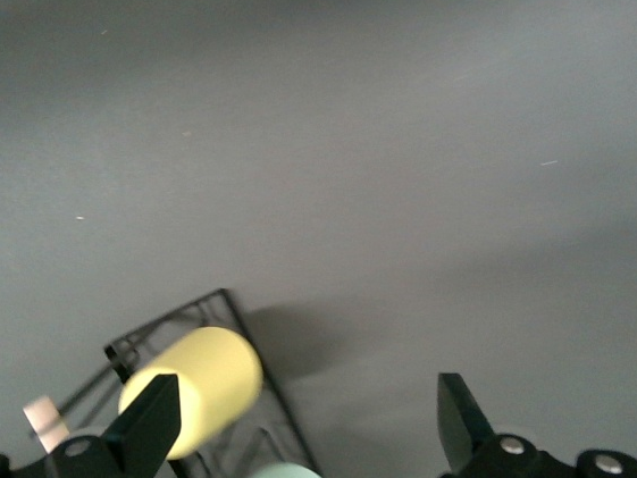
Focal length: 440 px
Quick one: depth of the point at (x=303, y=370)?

Roughly 17.0 inches from the viewpoint.

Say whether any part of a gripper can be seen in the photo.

Yes, black gripper fingers are visible.

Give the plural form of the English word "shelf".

Shelves

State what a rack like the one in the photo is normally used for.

It is normally used to hold dishes or cups while they dry.

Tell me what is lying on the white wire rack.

The rack is black; a yellow cup-like object is on it.

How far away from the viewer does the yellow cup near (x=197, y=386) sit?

The yellow cup near (x=197, y=386) sits about 11.2 inches away.

